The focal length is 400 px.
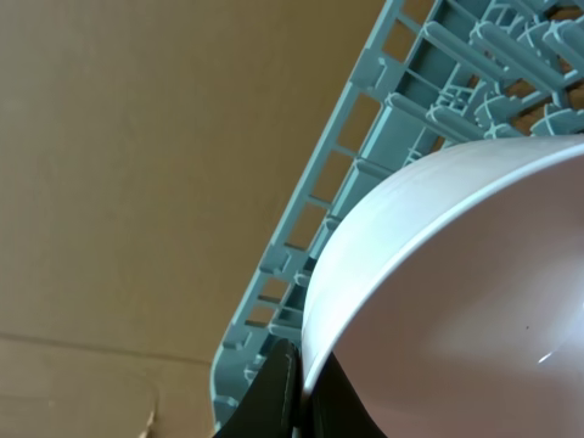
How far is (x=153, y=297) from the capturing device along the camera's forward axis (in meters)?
0.461

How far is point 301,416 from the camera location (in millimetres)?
69

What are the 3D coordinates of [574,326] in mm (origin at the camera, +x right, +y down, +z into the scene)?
(91, 35, 123)

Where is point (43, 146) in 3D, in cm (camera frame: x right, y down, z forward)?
(-23.0, -6.7, 37.0)

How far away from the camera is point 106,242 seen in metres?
0.421

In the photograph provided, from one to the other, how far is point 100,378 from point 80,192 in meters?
0.236

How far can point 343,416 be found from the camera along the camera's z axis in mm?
60

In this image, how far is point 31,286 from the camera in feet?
1.355

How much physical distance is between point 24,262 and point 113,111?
0.179m

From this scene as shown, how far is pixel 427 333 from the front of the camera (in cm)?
13.0

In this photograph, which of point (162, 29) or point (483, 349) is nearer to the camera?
point (483, 349)

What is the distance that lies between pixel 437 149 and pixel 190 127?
0.240m

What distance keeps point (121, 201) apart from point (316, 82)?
9.41 inches

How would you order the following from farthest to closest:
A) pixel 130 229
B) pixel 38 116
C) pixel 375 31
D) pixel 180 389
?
1. pixel 180 389
2. pixel 130 229
3. pixel 38 116
4. pixel 375 31

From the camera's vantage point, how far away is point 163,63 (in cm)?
37.3

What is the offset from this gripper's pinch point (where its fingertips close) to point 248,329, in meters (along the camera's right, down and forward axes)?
(-0.045, 0.078, 0.307)

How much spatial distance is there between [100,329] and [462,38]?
47.3 cm

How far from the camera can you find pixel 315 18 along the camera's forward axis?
15.56 inches

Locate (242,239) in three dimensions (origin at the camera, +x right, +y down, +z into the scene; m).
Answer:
(-0.058, 0.024, 0.467)

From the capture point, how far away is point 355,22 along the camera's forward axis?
0.407m

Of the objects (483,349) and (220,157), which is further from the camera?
(220,157)

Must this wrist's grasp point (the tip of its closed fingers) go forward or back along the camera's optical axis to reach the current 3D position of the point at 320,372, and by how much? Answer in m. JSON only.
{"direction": "back", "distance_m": 0.021}

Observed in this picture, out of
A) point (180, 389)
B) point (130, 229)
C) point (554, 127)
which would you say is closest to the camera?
point (554, 127)

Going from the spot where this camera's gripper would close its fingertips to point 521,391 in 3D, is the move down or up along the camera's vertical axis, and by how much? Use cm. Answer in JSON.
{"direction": "down", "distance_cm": 2.3}

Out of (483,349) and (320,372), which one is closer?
(320,372)

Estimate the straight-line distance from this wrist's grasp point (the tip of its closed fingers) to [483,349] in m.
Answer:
0.073

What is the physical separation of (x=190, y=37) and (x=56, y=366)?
0.391 meters
